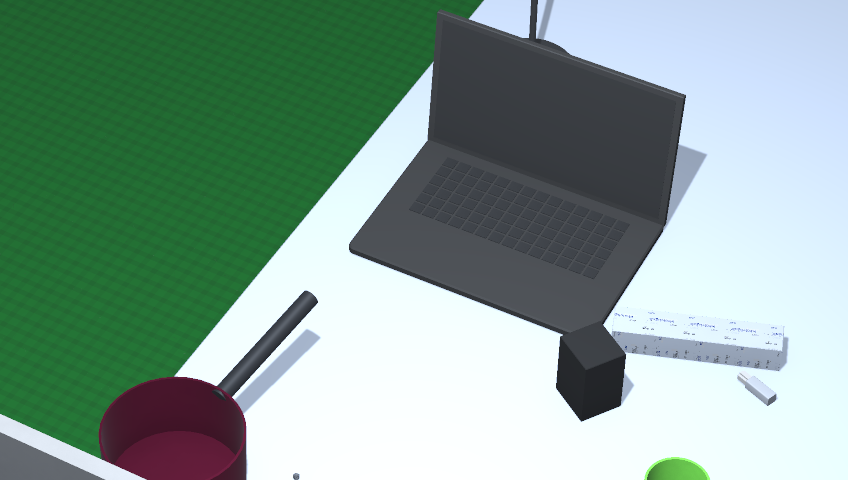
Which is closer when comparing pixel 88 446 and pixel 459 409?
pixel 459 409

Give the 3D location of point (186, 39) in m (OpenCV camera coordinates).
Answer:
(-0.437, -0.369, 4.946)

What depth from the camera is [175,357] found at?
439.2 cm

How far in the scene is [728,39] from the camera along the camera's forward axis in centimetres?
374.3

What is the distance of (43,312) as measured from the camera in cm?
445.7

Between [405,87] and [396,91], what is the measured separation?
0.064 ft

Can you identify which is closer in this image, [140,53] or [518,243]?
[518,243]

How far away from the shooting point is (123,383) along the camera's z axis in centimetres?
435.0

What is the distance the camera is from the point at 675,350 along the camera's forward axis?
3307 mm

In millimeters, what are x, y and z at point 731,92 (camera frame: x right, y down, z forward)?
(419, -201, 3665)

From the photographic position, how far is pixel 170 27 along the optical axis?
4.969 meters

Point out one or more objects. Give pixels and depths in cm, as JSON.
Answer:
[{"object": "plug", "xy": [757, 388], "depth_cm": 326.8}]

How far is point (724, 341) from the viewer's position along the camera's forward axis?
3.289 meters

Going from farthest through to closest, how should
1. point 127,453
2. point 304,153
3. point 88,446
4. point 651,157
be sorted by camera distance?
point 304,153
point 88,446
point 651,157
point 127,453

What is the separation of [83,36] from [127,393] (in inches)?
75.34

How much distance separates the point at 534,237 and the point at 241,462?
56.1 centimetres

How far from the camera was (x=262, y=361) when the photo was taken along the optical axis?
317.2cm

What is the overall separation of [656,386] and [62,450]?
87.8 centimetres
